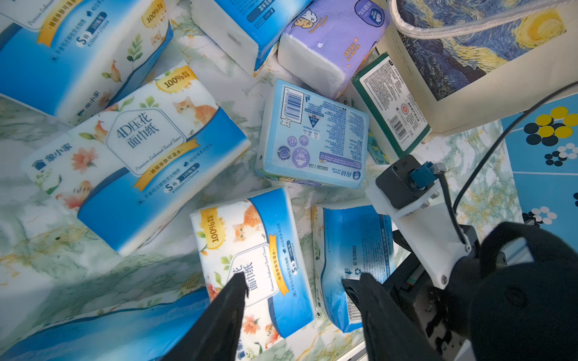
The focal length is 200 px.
1. Please report the up or down distance, in the wrist camera image, between the gripper's pointing line and the lilac pack @ (330, 39).
Options: up: 110 mm | down: 110 mm
up: 110 mm
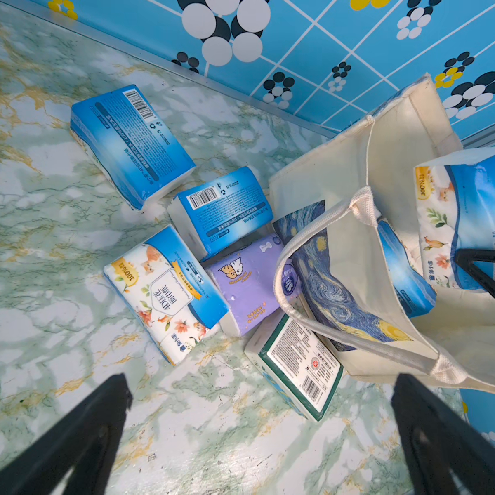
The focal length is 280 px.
2. Please report the up or down distance, in the wrist camera image, between the gripper's pointing line and the blue pack @ (117, 126).
Options: up: 43 mm | down: 43 mm
up: 43 mm
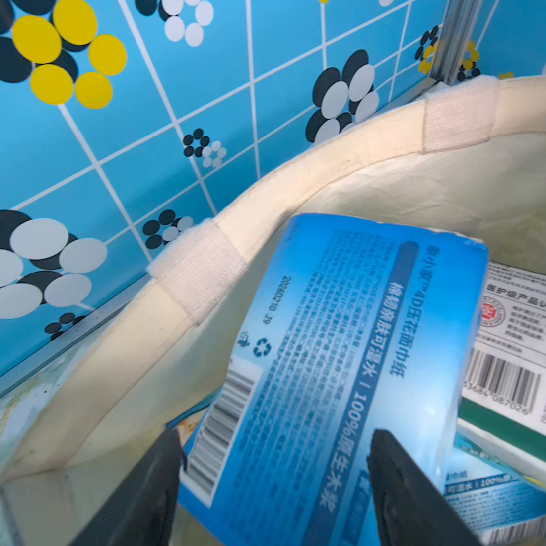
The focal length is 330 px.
3. Please report the up or down distance, in the wrist camera image, between the gripper's pointing line and the blue pack @ (356, 338).
up: 3 mm
